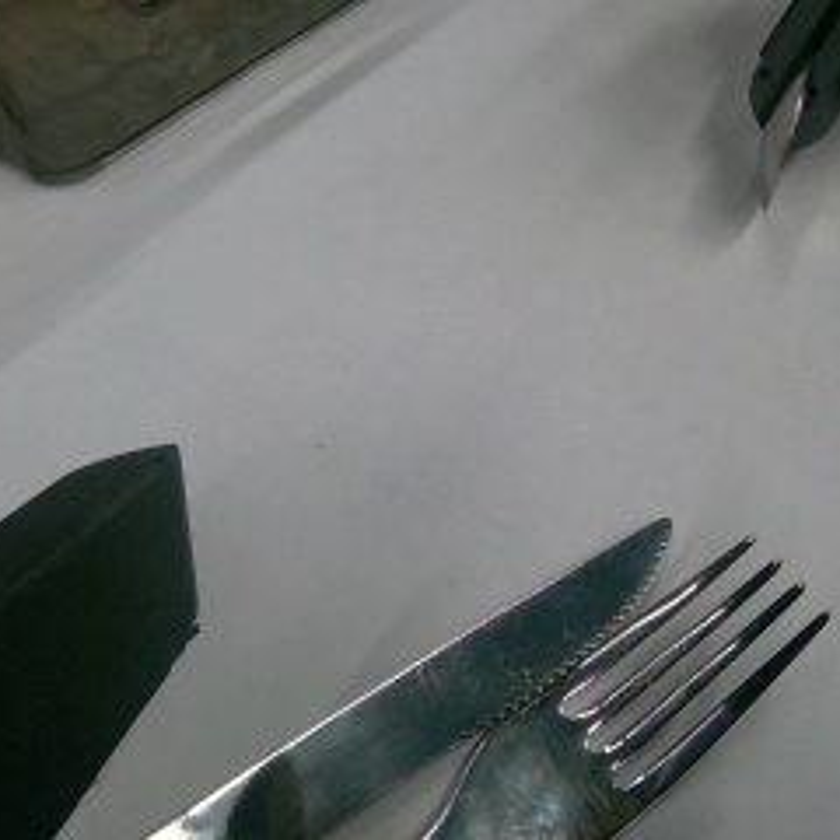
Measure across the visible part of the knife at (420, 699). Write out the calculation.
Actual size ≈ 1.4 cm
Opposite edges: (402, 670), (449, 743)
Size in pixels = √((449 − 402)² + (743 − 670)²) = 87 px
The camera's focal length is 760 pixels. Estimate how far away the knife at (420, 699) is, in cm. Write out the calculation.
Distance from the camera = focal length × actual size ÷ size in pixels = 760 × 1.4 ÷ 87 = 12.2 cm
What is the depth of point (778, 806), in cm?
12.1
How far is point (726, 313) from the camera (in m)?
0.189
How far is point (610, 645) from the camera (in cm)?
13.3
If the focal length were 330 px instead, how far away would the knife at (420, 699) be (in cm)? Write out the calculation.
Distance from the camera = focal length × actual size ÷ size in pixels = 330 × 1.4 ÷ 87 = 5.3 cm
